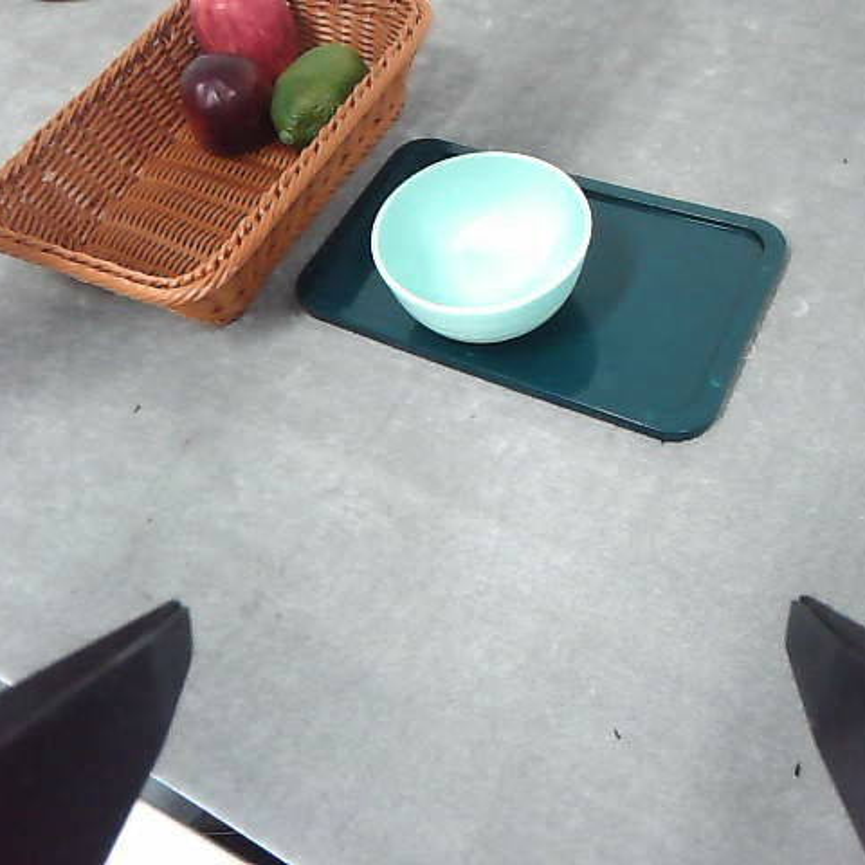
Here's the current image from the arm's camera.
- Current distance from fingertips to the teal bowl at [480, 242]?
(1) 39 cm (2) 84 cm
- (1) 39 cm
